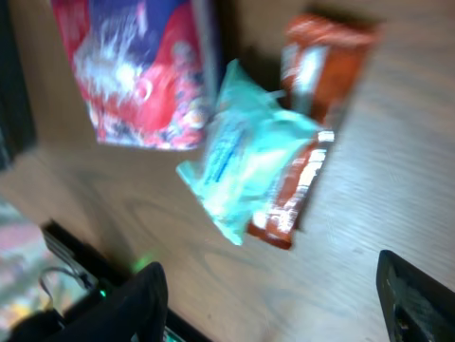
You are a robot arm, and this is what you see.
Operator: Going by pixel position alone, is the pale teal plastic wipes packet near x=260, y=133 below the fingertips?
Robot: No
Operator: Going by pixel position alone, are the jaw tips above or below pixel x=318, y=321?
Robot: Above
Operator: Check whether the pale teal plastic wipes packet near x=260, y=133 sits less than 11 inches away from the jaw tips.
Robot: Yes
